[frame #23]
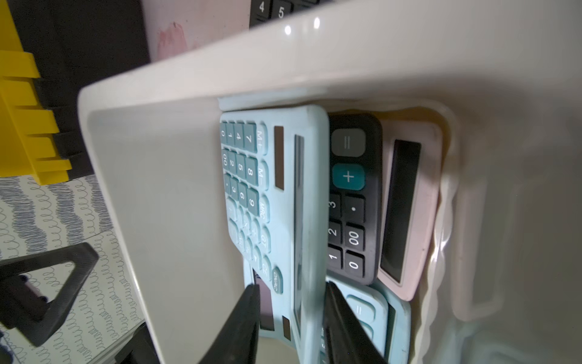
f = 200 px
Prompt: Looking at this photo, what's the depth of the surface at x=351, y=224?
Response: The camera is 0.153 m from the surface at x=351, y=224.

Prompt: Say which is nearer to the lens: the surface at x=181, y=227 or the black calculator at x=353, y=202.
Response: The black calculator at x=353, y=202 is the nearer one.

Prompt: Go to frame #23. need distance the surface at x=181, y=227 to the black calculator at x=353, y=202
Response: Roughly 0.146 m in a straight line.

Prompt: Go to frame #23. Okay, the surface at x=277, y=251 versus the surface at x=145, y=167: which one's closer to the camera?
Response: That's the surface at x=277, y=251.

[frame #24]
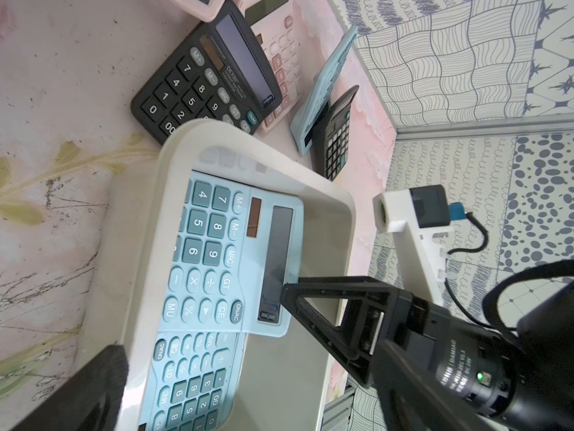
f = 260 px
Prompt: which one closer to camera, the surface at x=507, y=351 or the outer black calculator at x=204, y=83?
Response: It looks like the surface at x=507, y=351 is nearer.

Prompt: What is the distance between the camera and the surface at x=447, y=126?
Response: About 0.820 m.

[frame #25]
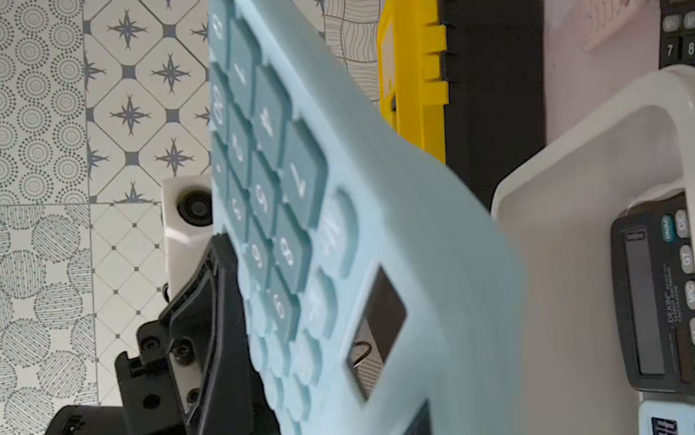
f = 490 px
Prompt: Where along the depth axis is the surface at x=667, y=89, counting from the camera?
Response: Somewhere near 0.166 m.

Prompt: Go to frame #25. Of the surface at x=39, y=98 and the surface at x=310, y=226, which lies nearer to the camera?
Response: I'd say the surface at x=310, y=226.

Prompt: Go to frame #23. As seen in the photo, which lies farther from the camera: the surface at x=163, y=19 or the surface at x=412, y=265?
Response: I'd go with the surface at x=163, y=19.

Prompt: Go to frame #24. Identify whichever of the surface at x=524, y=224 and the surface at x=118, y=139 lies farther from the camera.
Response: The surface at x=524, y=224.

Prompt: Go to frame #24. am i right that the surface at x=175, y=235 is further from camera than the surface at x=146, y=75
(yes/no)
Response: no

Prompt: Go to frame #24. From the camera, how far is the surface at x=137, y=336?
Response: Looks like 0.107 m.

